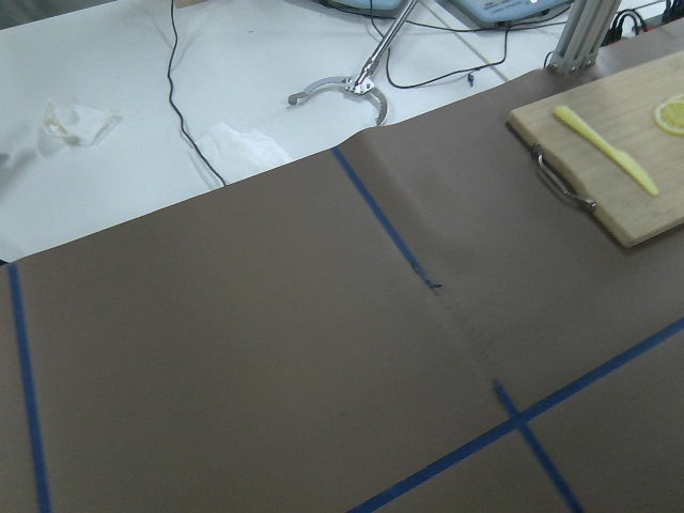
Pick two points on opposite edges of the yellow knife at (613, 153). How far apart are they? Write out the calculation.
True span ≈ 16.6 cm
Endpoints: (556, 106), (657, 189)
Apparent span = √((657 − 556)² + (189 − 106)²) = 131 px
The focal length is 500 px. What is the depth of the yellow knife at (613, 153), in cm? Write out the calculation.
Depth = focal length × true span / apparent span = 500 × 16.6 / 131 = 63.4 cm
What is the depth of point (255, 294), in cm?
53.6
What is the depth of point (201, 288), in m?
0.54
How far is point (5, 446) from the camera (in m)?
0.45
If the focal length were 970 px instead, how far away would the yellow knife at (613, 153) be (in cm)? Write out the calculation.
Depth = focal length × true span / apparent span = 970 × 16.6 / 131 = 122.9 cm
